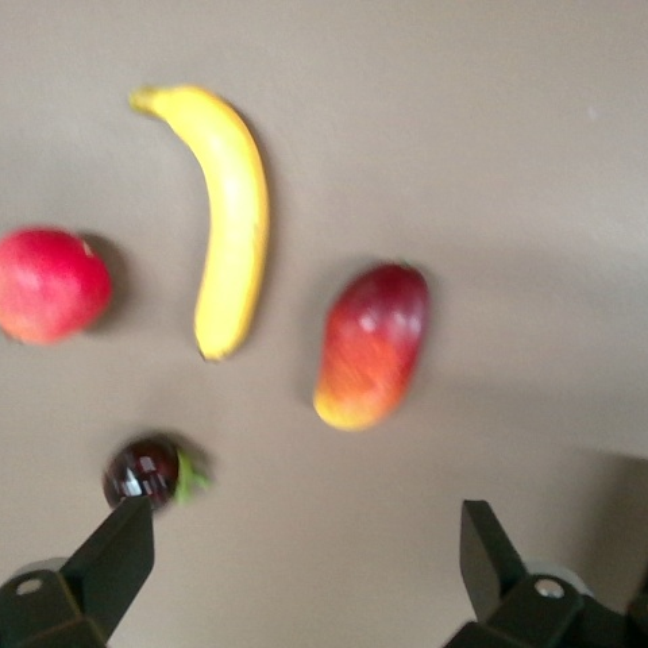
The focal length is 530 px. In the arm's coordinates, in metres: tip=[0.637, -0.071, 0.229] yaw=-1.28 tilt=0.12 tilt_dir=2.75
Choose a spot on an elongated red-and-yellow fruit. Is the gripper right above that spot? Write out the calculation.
Elongated red-and-yellow fruit: at (373, 346)
Going straight down, the gripper lands at: (344, 374)
Gap right in the picture ≈ 0.019 m
Gap up in the picture ≈ 0.019 m
Picture right, in the arm's axes = (cos(yaw), sin(yaw)) = (cos(-1.28), sin(-1.28)) = (0.287, -0.958)
Picture up, in the arm's axes = (-sin(yaw), cos(yaw)) = (0.958, 0.287)
Move = gap right × picture right + gap up × picture up = 0.019 × (0.287, -0.958) + 0.019 × (0.958, 0.287) = (0.024, -0.013) m
Target = tip + move = (0.637, -0.071) + (0.024, -0.013) = (0.661, -0.084) m
Length of the move = √(0.024² + (-0.013)²) = 0.027 m
Lined up (within 0.02 m)? 0.027 ≥ 0.02, so no
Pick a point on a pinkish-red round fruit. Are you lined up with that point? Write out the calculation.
Pinkish-red round fruit: at (42, 285)
Going straight down, the gripper lands at: (344, 374)
Gap right in the picture ≈ -0.192 m
Gap up in the picture ≈ 0.063 m
Picture right, in the arm's axes = (cos(yaw), sin(yaw)) = (cos(-1.28), sin(-1.28)) = (0.287, -0.958)
Picture up, in the arm's axes = (-sin(yaw), cos(yaw)) = (0.958, 0.287)
Move = gap right × picture right + gap up × picture up = -0.192 × (0.287, -0.958) + 0.063 × (0.958, 0.287) = (0.005, 0.202) m
Target = tip + move = (0.637, -0.071) + (0.005, 0.202) = (0.642, 0.131) m
Length of the move = √(0.005² + 0.202²) = 0.202 m
Lined up (within 0.02 m)? 0.202 ≥ 0.02, so no
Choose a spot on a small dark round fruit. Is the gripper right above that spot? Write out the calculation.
Small dark round fruit: at (146, 474)
Going straight down, the gripper lands at: (344, 374)
Gap right in the picture ≈ -0.145 m
Gap up in the picture ≈ -0.077 m
Picture right, in the arm's axes = (cos(yaw), sin(yaw)) = (cos(-1.28), sin(-1.28)) = (0.287, -0.958)
Picture up, in the arm's axes = (-sin(yaw), cos(yaw)) = (0.958, 0.287)
Move = gap right × picture right + gap up × picture up = -0.145 × (0.287, -0.958) + (-0.077) × (0.958, 0.287) = (-0.115, 0.117) m
Target = tip + move = (0.637, -0.071) + (-0.115, 0.117) = (0.522, 0.046) m
Length of the move = √((-0.115)² + 0.117²) = 0.164 m
Lined up (within 0.02 m)? 0.164 ≥ 0.02, so no
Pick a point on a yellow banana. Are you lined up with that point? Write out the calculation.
Yellow banana: at (226, 223)
Going straight down, the gripper lands at: (344, 374)
Gap right in the picture ≈ -0.076 m
Gap up in the picture ≈ 0.099 m
Picture right, in the arm's axes = (cos(yaw), sin(yaw)) = (cos(-1.28), sin(-1.28)) = (0.287, -0.958)
Picture up, in the arm's axes = (-sin(yaw), cos(yaw)) = (0.958, 0.287)
Move = gap right × picture right + gap up × picture up = -0.076 × (0.287, -0.958) + 0.099 × (0.958, 0.287) = (0.073, 0.101) m
Target = tip + move = (0.637, -0.071) + (0.073, 0.101) = (0.710, 0.030) m
Length of the move = √(0.073² + 0.101²) = 0.125 m
Lined up (within 0.02 m)? 0.125 ≥ 0.02, so no
